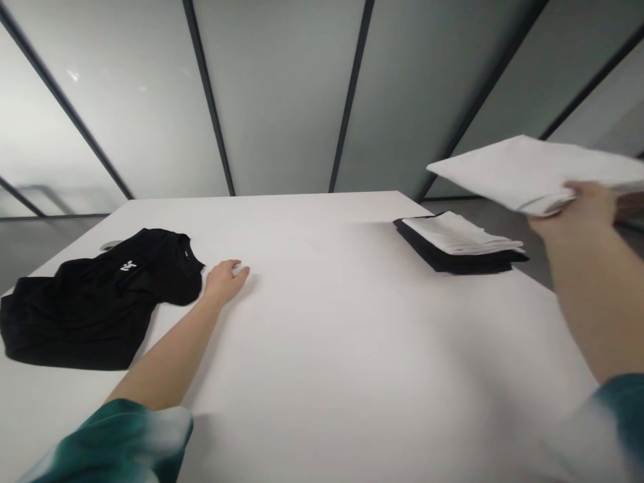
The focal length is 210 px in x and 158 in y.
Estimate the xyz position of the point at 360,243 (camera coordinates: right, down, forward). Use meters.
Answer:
(0.106, 0.008, 0.647)

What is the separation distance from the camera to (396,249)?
0.65 m

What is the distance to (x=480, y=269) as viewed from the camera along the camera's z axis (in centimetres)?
59.0

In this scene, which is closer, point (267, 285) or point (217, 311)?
point (217, 311)

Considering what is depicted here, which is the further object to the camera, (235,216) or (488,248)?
(235,216)

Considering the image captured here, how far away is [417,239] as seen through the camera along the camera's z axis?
65.4 centimetres

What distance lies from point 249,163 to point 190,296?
69.14 inches

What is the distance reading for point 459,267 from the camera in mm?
575

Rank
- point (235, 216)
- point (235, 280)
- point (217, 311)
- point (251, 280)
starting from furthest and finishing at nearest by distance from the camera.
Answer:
point (235, 216), point (251, 280), point (235, 280), point (217, 311)

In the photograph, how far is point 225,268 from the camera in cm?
41.5

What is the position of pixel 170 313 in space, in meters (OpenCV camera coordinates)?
(-0.305, 0.195, 0.368)

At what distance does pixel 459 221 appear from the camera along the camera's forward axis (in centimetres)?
67.8

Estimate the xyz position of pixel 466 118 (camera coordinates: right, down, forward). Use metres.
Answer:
(1.105, -1.299, 1.940)

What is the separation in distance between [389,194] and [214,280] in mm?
896

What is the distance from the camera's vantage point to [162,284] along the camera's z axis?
1.346 feet

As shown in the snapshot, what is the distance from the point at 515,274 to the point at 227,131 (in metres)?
1.99

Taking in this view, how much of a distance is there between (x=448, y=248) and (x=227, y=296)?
0.53m

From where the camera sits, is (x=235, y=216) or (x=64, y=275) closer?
(x=64, y=275)

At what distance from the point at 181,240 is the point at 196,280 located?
0.691 ft

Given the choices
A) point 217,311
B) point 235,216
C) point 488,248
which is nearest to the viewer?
point 217,311

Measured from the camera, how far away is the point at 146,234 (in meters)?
0.56

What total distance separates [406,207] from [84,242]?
1.13m

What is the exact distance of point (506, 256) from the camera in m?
0.58
